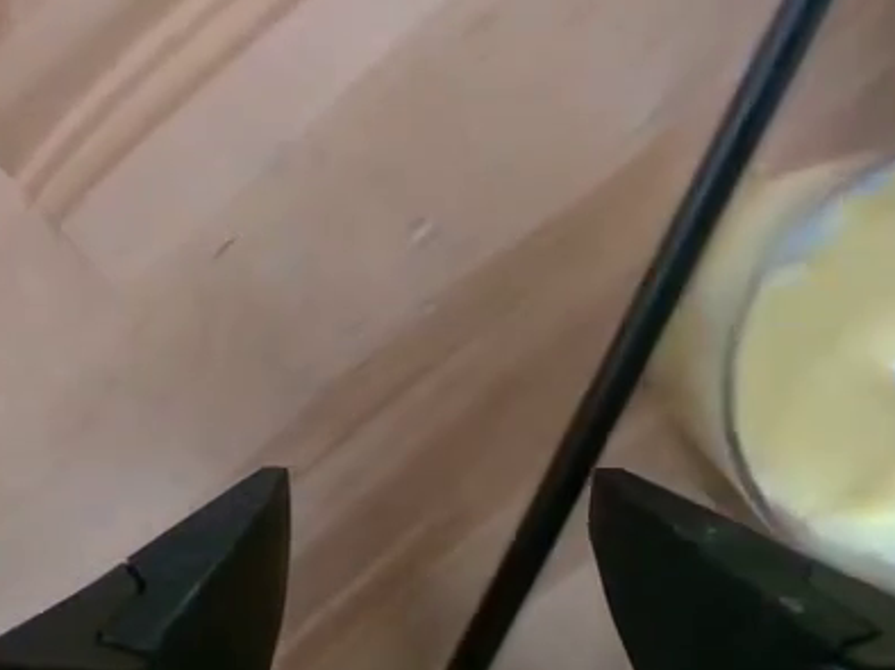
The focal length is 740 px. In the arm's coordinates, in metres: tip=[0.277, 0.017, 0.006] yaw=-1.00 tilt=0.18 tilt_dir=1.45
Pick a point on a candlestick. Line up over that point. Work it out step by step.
Candlestick: pixel (646, 323)
Spot straight below the gripper: (461, 447)
Gap right in the image ≈ 0.030 m
Gap up in the image ≈ 0.022 m
Image right, in the arm's axes = (cos(yaw), sin(yaw)) = (cos(-1.00), sin(-1.00)) = (0.540, -0.841)
Image up, in the arm's axes = (-sin(yaw), cos(yaw)) = (0.841, 0.540)
Move = gap right * image right + gap up * image up = 0.030 * (0.540, -0.841) + 0.022 * (0.841, 0.540) = (0.035, -0.013) m
Goal = tip + move = (0.277, 0.017) + (0.035, -0.013) = (0.312, 0.004) m
Distance to move = sqrt(0.035^2 + (-0.013)^2) = 0.037 m
Lined up already (within 0.02 m)? 0.037 >= 0.02, so no
